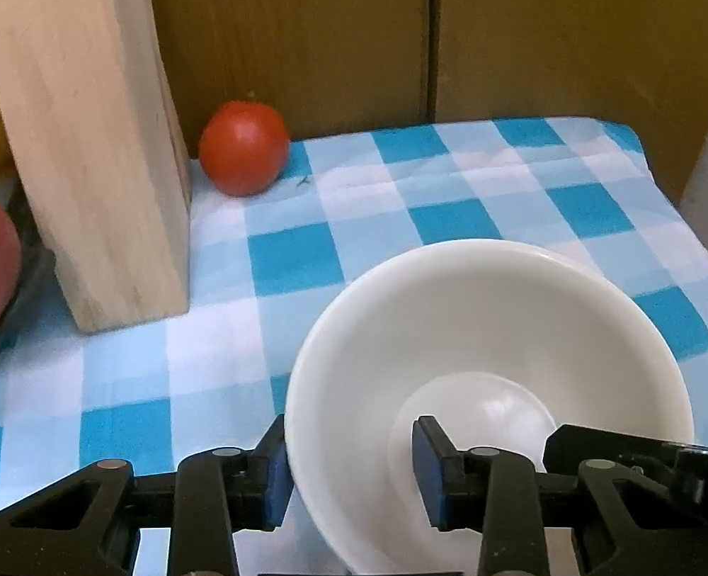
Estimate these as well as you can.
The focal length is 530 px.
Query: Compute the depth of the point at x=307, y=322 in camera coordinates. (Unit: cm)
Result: 30 cm
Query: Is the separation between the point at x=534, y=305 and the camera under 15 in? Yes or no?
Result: yes
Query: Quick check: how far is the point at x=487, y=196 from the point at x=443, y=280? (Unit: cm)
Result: 23 cm
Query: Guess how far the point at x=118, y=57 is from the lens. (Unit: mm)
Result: 212 mm
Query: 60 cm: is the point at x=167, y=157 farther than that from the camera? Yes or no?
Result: no
